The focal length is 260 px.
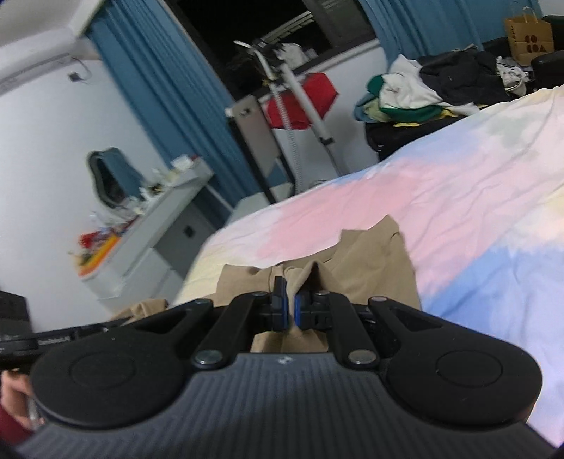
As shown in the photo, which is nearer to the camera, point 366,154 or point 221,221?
point 366,154

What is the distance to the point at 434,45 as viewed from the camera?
107.1cm

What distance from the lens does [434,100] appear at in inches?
34.83

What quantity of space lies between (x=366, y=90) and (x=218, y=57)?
1.179m

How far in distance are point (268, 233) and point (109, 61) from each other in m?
2.202

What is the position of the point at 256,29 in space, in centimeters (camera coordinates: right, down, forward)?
(-22.2, -139.6, 153.6)

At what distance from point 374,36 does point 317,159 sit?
0.933 meters

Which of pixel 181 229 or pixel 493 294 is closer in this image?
pixel 493 294

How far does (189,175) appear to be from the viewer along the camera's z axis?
1.675m

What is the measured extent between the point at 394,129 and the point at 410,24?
696 mm

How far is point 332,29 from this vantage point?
134.0 cm

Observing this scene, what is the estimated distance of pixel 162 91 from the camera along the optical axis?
5.456 ft

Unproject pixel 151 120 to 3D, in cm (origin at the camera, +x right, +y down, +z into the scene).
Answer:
(-110.2, -80.9, 182.4)

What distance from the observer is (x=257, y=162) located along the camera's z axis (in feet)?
3.610

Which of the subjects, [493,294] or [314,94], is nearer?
[493,294]

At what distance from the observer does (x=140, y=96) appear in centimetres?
171.5

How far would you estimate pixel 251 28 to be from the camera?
1.539 m

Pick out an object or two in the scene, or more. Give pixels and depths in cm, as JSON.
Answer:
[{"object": "shirt", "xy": [374, 258], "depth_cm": 36.7}]
